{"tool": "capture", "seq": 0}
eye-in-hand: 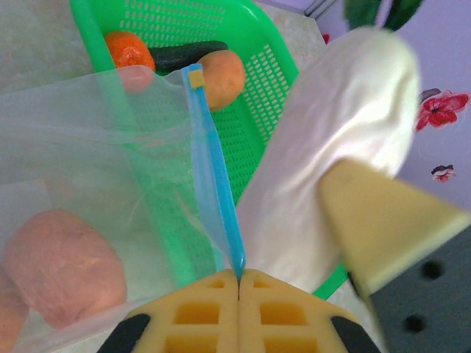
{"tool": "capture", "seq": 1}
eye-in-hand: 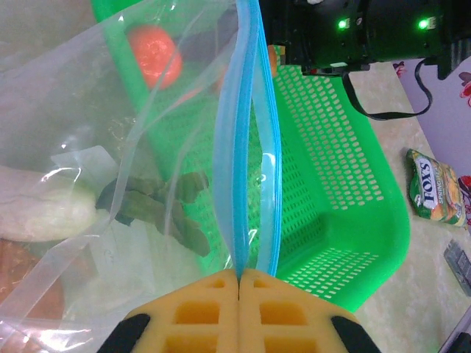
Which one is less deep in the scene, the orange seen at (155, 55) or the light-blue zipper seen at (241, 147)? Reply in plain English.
Of the two, the orange seen at (155, 55) and the light-blue zipper seen at (241, 147), the one nearest the camera is the light-blue zipper.

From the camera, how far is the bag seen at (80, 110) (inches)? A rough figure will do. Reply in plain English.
The bag seen at (80, 110) is at a depth of 11 inches.

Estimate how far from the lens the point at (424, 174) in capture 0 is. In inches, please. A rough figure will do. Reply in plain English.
From where the picture was taken, the point at (424, 174) in capture 0 is about 26 inches away.

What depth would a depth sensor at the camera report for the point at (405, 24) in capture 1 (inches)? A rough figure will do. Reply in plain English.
The point at (405, 24) in capture 1 appears at a camera distance of 8 inches.

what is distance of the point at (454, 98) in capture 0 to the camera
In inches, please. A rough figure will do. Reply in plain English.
The point at (454, 98) in capture 0 lies at roughly 23 inches from the camera.

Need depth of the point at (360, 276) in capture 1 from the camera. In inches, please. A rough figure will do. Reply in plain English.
The z-distance from the camera to the point at (360, 276) in capture 1 is 11 inches.

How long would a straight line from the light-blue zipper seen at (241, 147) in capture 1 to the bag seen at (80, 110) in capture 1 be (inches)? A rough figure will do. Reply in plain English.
Going straight from the light-blue zipper seen at (241, 147) in capture 1 to the bag seen at (80, 110) in capture 1 covers 10 inches.

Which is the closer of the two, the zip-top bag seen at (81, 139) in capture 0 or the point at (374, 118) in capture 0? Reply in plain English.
Of the zip-top bag seen at (81, 139) in capture 0 and the point at (374, 118) in capture 0, the camera is closer to the point at (374, 118) in capture 0.

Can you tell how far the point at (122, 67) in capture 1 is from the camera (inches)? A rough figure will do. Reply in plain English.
The z-distance from the camera to the point at (122, 67) in capture 1 is 10 inches.

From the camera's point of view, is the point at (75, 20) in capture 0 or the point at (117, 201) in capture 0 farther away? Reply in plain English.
Measured from the camera, the farther of the point at (117, 201) in capture 0 and the point at (75, 20) in capture 0 is the point at (117, 201) in capture 0.

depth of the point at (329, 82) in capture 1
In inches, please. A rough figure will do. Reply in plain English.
The range from the camera to the point at (329, 82) in capture 1 is 14 inches.

